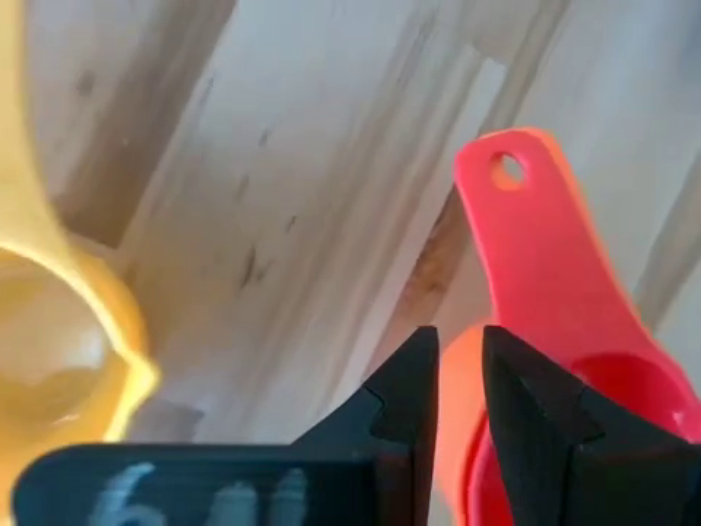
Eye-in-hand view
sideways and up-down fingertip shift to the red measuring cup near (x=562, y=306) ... 2.6 centimeters right and 0.4 centimeters up.
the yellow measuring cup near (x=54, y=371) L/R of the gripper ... Left.
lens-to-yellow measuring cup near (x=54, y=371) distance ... 14.1 centimeters.
